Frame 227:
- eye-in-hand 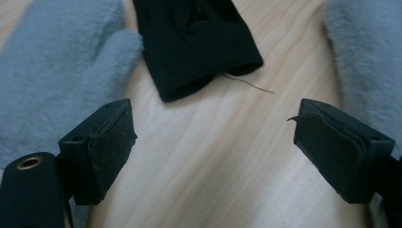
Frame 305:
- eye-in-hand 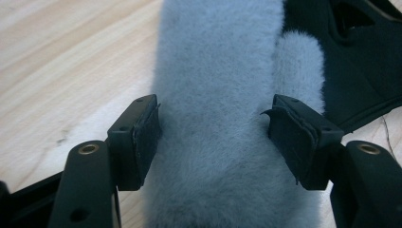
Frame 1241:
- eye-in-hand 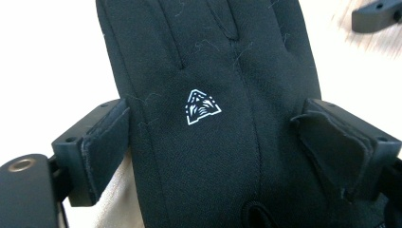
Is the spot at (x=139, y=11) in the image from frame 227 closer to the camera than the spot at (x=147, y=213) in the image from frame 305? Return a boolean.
False
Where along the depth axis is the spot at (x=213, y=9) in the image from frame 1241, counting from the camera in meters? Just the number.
0.119
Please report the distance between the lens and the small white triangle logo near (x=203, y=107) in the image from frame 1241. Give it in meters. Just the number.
0.098
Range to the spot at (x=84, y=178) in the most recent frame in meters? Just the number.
0.065
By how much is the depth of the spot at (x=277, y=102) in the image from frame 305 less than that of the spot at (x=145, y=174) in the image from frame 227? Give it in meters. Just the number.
0.044
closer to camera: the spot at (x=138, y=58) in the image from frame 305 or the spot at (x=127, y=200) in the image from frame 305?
spot at (x=127, y=200) in the image from frame 305
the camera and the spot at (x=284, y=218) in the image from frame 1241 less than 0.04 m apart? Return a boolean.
False
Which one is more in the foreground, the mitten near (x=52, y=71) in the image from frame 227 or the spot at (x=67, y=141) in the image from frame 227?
spot at (x=67, y=141) in the image from frame 227
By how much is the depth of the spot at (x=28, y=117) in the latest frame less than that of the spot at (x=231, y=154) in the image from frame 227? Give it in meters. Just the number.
0.054
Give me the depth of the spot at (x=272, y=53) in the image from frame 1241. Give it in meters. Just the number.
0.112
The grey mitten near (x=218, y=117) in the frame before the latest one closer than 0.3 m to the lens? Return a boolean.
True
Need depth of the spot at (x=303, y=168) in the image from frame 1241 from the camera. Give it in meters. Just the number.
0.096
